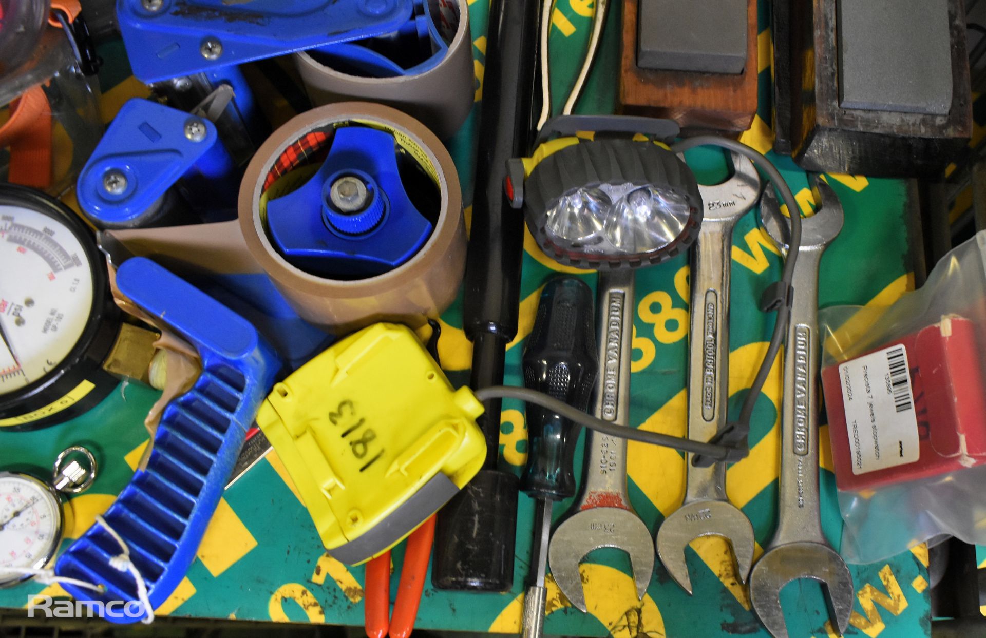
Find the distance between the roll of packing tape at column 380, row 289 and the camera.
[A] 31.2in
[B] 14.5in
[B] 14.5in
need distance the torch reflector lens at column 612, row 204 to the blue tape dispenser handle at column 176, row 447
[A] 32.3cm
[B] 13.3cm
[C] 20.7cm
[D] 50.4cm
[C] 20.7cm
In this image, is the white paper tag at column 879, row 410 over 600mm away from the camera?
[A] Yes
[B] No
[B] No
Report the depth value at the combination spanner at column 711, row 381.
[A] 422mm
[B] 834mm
[A] 422mm
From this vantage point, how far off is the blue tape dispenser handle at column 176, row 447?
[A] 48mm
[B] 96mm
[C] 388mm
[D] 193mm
[C] 388mm
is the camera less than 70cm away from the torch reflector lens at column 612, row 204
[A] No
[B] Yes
[B] Yes
